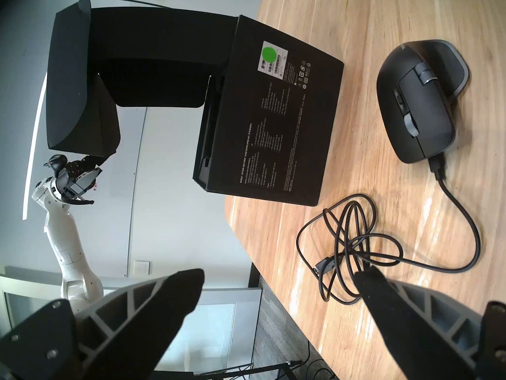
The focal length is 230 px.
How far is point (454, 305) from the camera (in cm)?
6.5
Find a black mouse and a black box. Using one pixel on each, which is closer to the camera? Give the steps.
Black mouse: at (424, 76), depth ~ 15.4 cm
Black box: at (271, 110), depth ~ 27.5 cm
Depths: 15.4 < 27.5
Closer: black mouse
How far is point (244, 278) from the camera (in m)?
2.336
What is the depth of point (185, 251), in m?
2.054
